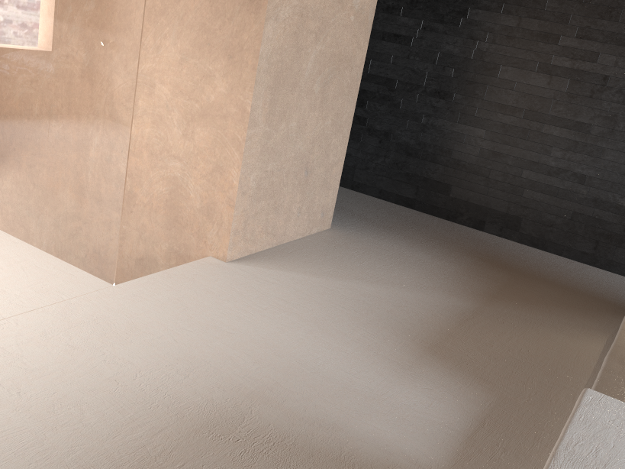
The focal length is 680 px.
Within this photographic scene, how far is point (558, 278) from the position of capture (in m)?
5.59

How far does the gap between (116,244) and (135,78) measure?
0.93 metres

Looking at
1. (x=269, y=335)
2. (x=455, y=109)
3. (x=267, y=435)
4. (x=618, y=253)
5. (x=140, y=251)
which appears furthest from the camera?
(x=455, y=109)

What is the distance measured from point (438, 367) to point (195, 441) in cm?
152

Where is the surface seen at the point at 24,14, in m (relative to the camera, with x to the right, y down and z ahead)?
(-1.22, -0.93, 2.86)

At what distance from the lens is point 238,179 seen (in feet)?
14.3

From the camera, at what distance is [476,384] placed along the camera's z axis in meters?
3.55

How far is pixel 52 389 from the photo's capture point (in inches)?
111

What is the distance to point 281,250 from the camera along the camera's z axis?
495cm

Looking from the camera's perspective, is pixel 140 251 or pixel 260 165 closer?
pixel 260 165

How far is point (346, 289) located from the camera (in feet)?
14.7

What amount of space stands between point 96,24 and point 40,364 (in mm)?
1587

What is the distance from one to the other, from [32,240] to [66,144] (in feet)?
1.60

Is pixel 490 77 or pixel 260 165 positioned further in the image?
pixel 490 77

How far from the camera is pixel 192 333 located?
11.5ft

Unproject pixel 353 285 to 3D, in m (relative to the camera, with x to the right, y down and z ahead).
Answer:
(0.28, 0.34, 4.57)

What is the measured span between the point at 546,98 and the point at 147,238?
371 cm

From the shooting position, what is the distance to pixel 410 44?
6.58m

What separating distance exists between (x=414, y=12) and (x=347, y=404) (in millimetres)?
4534

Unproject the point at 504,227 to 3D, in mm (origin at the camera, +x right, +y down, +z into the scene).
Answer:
(1827, -70, 6453)

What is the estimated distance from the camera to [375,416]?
3.08 meters

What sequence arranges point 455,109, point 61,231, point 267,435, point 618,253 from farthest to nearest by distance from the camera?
point 455,109 > point 618,253 > point 61,231 > point 267,435

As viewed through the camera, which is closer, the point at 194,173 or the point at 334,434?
the point at 334,434
